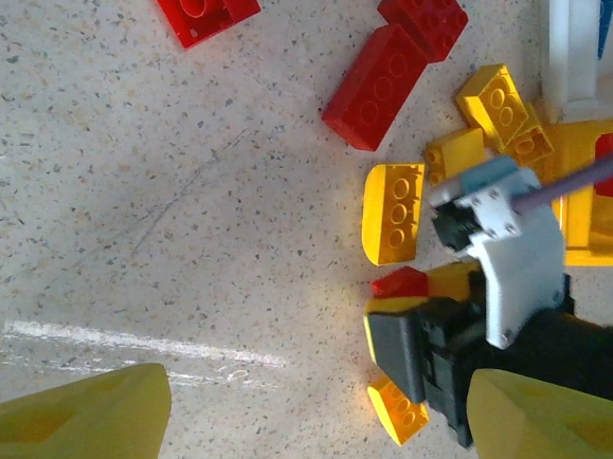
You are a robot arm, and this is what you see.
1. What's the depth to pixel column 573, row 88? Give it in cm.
28.7 centimetres
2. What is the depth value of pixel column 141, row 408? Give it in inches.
3.1 inches
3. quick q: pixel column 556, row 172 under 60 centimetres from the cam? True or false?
true
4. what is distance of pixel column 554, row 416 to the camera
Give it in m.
0.067 metres
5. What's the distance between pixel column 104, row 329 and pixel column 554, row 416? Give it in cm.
20.6 centimetres
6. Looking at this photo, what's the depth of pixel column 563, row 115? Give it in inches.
11.6 inches
